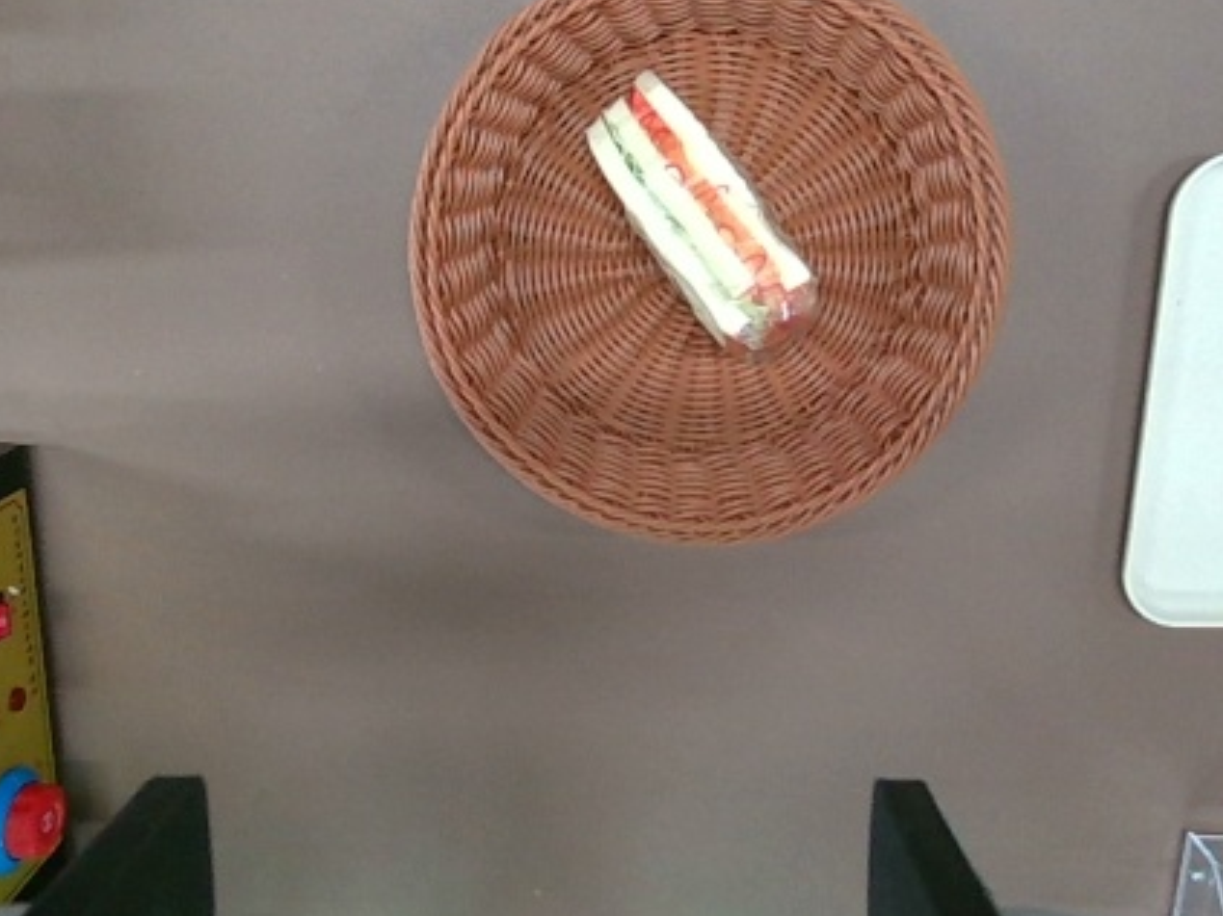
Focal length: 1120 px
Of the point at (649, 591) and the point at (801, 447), the point at (649, 591) is lower.
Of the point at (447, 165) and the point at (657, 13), the point at (657, 13) is lower.
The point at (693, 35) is 1.7 centimetres above the table.
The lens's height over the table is 60.9 centimetres.
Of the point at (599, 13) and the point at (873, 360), the point at (599, 13) is higher.
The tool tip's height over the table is 46.5 centimetres.
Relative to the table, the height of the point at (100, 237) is 0.0 centimetres.
